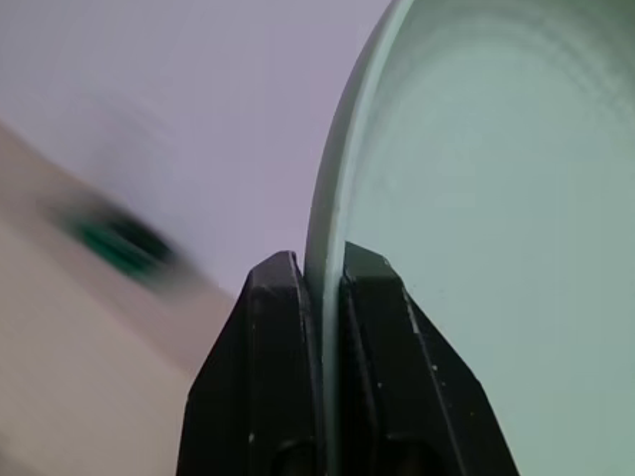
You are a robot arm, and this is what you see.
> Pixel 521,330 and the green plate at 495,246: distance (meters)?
0.023m
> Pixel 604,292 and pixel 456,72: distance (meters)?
0.084m
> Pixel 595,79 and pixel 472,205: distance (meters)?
0.070m
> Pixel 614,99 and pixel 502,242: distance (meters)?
0.072m
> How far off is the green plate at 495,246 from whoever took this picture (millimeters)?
142mm
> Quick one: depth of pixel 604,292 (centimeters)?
17.4cm
